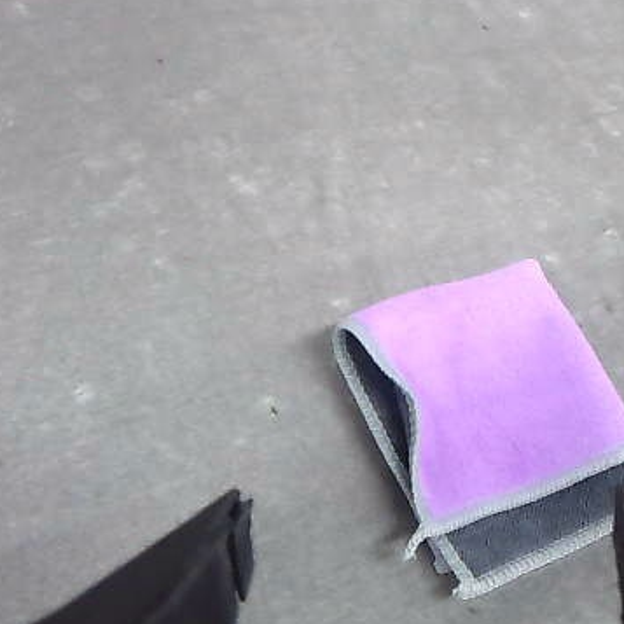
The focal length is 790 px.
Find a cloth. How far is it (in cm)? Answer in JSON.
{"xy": [502, 425], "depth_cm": 36.8}
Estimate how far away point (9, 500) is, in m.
0.312
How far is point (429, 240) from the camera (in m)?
0.440
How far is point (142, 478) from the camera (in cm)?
32.8
